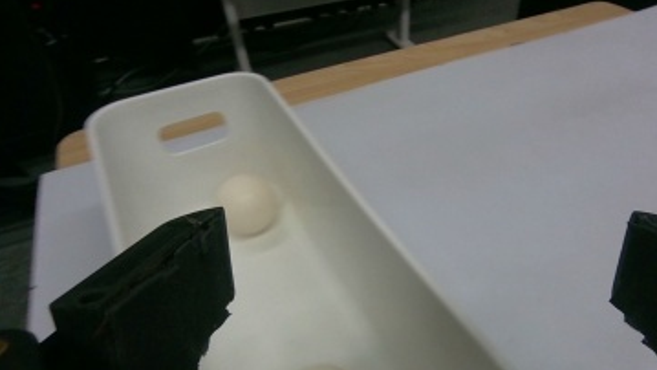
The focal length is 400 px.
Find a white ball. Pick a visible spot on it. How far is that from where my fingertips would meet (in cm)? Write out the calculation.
Where the fingertips would meet: at (420, 237), depth ≈ 11.4 cm
White ball: at (247, 196), depth ≈ 27.3 cm
Forward = object depth − fingertip depth = 27.3 − 11.4 = 15.9 cm
Right of the fingertips ≈ -10.5 cm
Down from the fingertips ≈ -1.7 cm
Distance = √(forward² + right² + down²) = √(15.9² + (-10.5)² + (-1.7)²) = 19.1 cm
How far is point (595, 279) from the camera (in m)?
0.255
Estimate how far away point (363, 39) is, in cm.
199.1
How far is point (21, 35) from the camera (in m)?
1.119
